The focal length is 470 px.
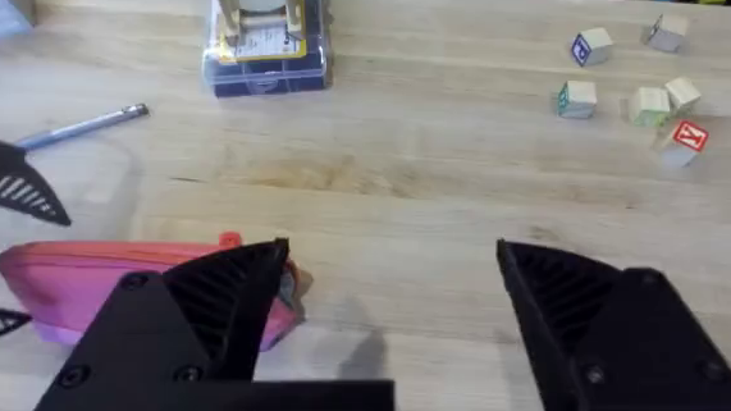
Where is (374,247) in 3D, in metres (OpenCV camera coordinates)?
(0.009, 0.042, 0.460)

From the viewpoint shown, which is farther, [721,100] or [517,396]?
[721,100]

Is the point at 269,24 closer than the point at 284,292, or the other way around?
the point at 284,292

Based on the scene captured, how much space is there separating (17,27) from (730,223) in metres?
0.84

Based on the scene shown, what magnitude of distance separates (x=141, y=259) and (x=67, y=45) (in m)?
0.37

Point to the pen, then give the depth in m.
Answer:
(82, 127), 0.522 m

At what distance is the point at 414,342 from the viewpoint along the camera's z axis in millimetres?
420

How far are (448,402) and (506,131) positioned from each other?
0.953ft

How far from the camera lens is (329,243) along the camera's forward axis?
0.46m

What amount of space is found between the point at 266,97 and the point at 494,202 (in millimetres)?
281

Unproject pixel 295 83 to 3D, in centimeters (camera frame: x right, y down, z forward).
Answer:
(-7.8, -13.6, 52.9)

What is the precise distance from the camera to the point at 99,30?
23.39 inches

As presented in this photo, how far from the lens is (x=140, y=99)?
0.55 metres

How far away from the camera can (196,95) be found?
21.50 inches

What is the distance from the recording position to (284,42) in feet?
1.73

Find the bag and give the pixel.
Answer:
(114, 279)

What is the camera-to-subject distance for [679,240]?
0.45 metres

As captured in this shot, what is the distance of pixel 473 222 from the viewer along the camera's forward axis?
0.47m

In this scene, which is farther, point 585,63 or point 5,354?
point 585,63
